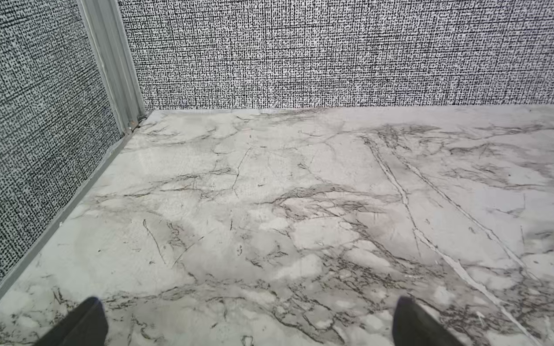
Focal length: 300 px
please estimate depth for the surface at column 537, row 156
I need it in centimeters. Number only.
36.9
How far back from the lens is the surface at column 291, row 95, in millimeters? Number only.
505
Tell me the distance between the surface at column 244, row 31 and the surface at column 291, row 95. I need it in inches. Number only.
5.0
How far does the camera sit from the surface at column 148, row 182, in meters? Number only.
0.336
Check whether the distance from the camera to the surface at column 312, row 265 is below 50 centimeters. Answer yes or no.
yes
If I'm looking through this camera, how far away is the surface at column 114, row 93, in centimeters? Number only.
47.2
